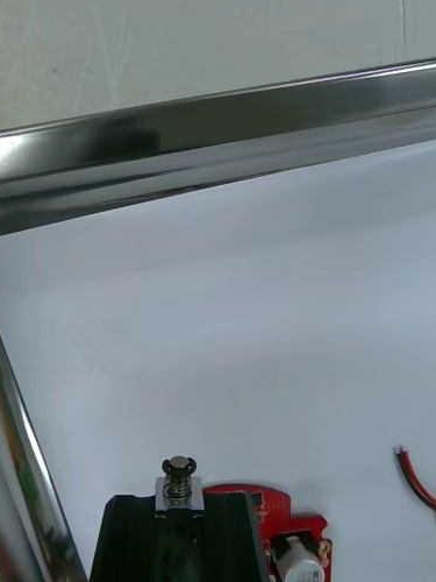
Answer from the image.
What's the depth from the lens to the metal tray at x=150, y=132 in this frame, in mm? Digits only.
111
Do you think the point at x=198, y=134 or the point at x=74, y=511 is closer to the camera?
point at x=198, y=134
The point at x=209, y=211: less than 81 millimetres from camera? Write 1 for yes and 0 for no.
0
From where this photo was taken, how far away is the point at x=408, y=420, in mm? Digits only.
188
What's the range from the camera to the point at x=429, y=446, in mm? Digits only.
194
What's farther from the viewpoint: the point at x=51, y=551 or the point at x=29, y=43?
point at x=51, y=551
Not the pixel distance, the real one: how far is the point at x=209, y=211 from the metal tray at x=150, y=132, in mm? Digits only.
42
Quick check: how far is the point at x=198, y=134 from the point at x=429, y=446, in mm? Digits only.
160
